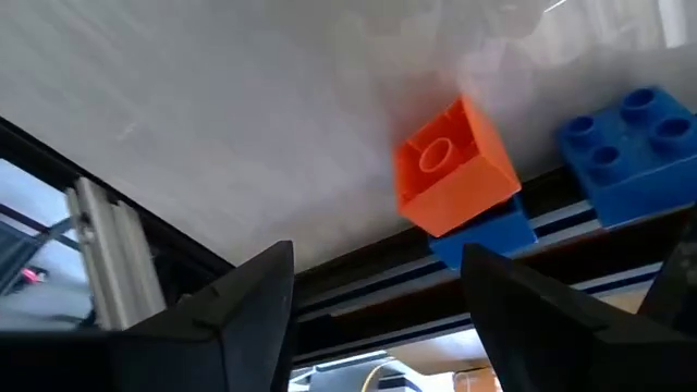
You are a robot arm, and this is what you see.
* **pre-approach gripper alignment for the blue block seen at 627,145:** 0.08 m right, 0.03 m up
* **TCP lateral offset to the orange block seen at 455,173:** 0.02 m right
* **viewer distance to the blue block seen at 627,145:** 0.11 m
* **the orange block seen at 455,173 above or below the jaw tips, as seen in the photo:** above
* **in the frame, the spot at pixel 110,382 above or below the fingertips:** below
